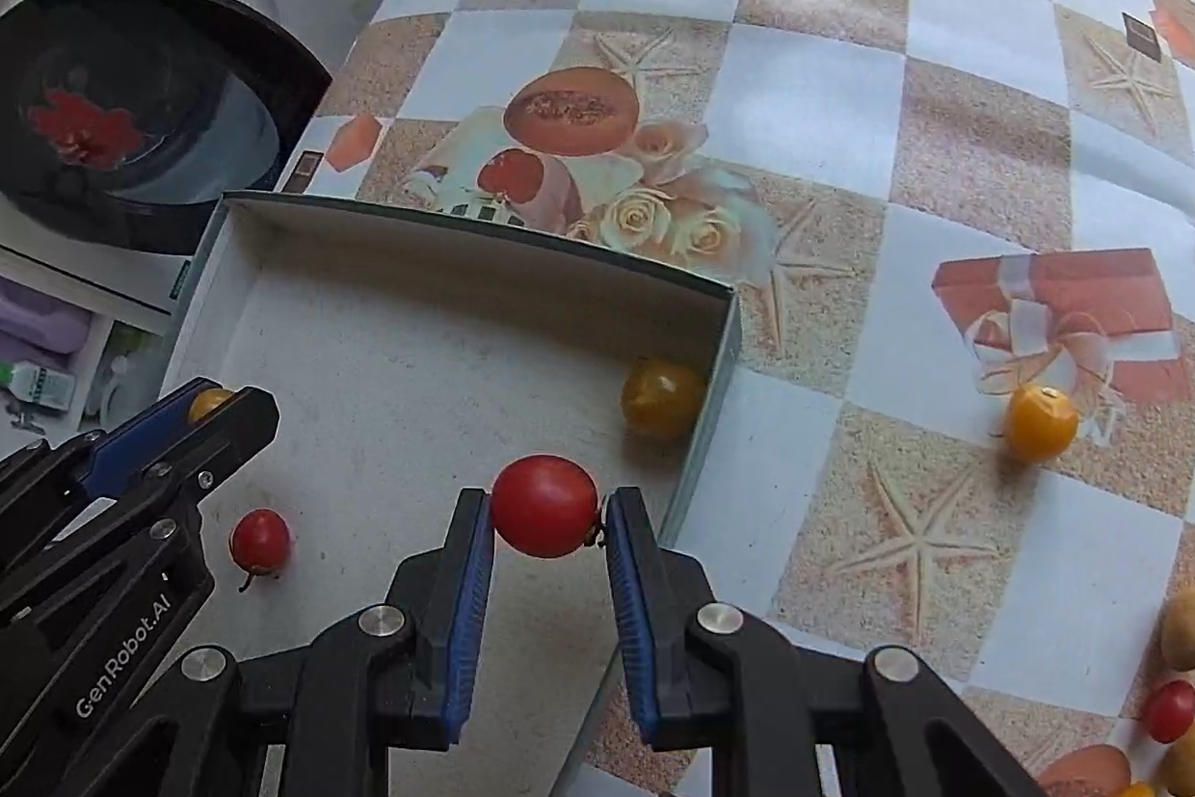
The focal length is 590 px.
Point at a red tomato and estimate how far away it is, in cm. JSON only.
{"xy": [544, 492], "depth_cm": 11.1}
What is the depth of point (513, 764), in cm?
15.2
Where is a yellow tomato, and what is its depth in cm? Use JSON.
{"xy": [1041, 422], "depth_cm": 11.1}
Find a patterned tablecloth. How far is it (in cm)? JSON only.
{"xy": [851, 107], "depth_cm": 16.5}
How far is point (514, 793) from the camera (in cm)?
15.0
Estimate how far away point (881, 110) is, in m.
0.161
